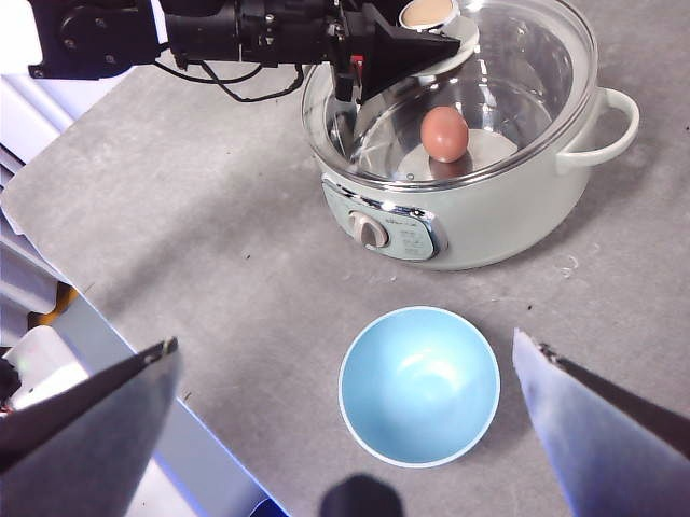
Say which is nearer to the lens: point (272, 110) or the brown egg seen at (445, 134).
Answer: The brown egg seen at (445, 134)
Give an estimate of the distance between the steamer seen at (475, 232) and the bowl seen at (421, 385).
Answer: 13.3 centimeters
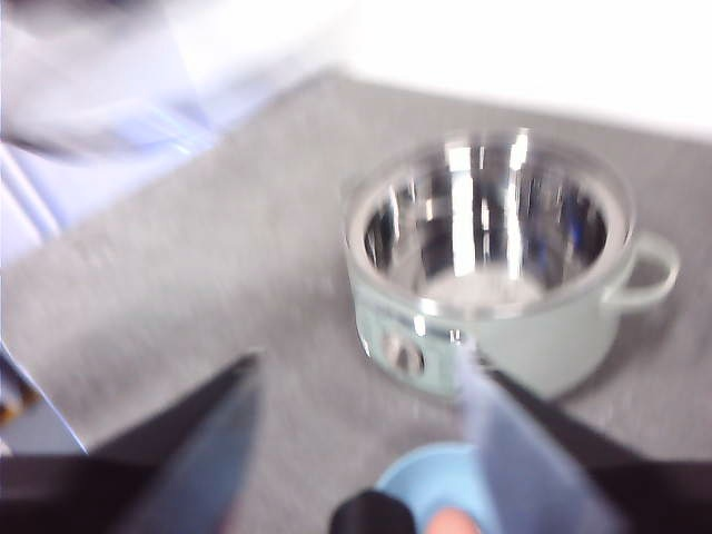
Say which is nearer to the lens: the plate seen at (417, 482) or point (696, 336).
Answer: The plate seen at (417, 482)
Give an estimate of the distance between point (290, 98) and the plate seen at (417, 482).
Answer: 85.5 centimeters
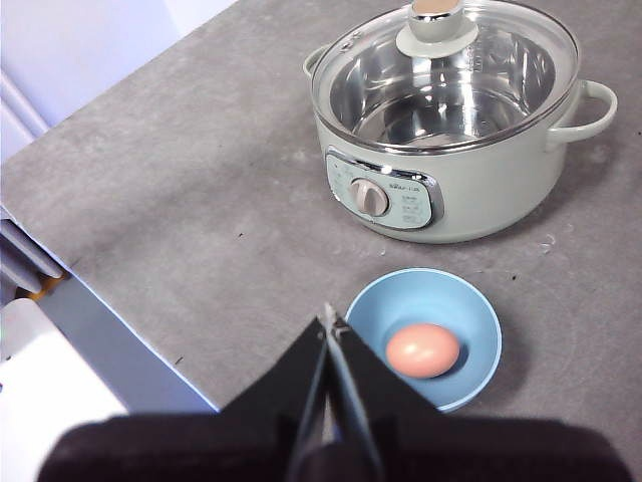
Say which is nearer to the lens: point (119, 181) or the egg seen at (421, 349).
Answer: The egg seen at (421, 349)
Give an estimate of the distance between the bowl seen at (471, 302) and the egg seen at (421, 349).
Answer: 5.7 centimeters
